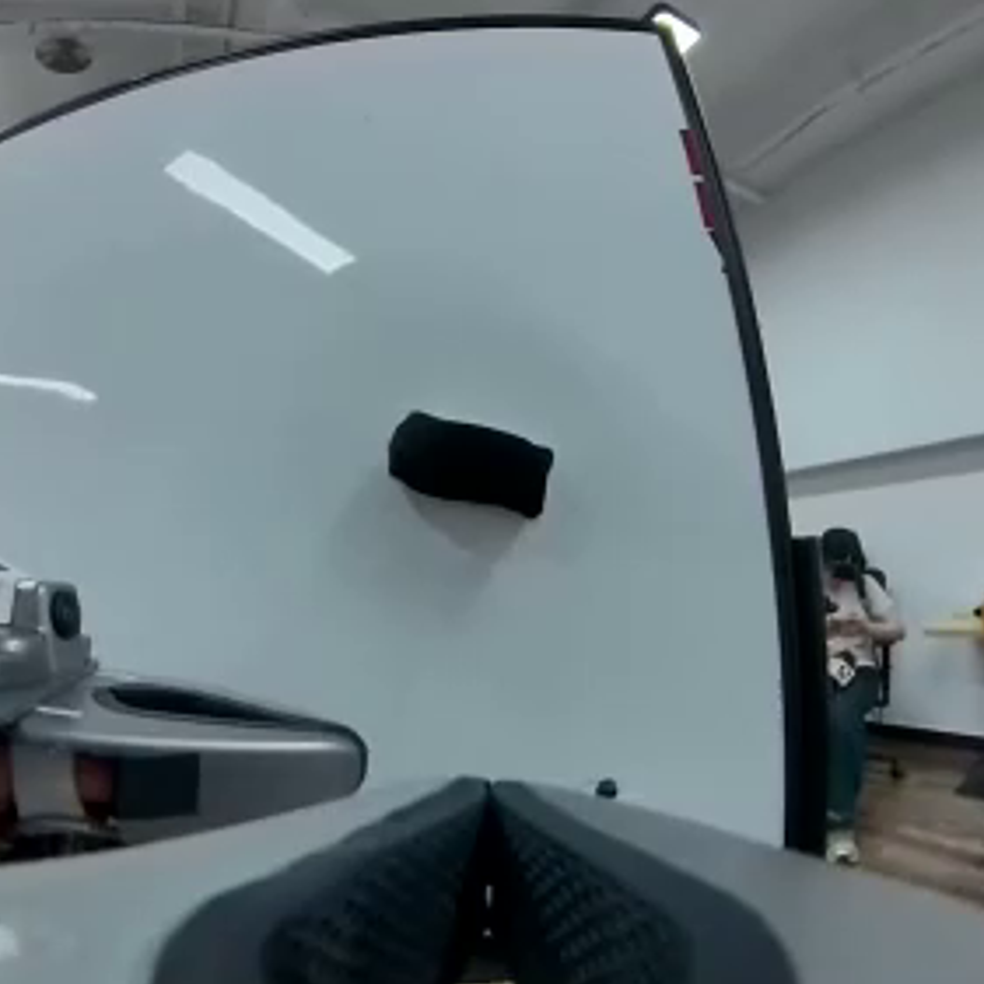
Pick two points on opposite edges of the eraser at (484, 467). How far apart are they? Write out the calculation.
Actual size ≈ 12.0 cm
Edges: (389, 445), (549, 483)
Size in the image = √((549 − 389)² + (483 − 445)²) = 164 px
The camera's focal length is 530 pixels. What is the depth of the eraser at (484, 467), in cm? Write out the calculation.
Distance = focal length × actual size ÷ size in the image = 530 × 12.0 ÷ 164 = 38.8 cm
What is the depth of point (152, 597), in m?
0.394
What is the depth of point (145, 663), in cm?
38.9
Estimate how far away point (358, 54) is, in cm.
44.6
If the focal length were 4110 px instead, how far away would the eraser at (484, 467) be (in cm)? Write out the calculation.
Distance = focal length × actual size ÷ size in the image = 4110 × 12.0 ÷ 164 = 300.7 cm
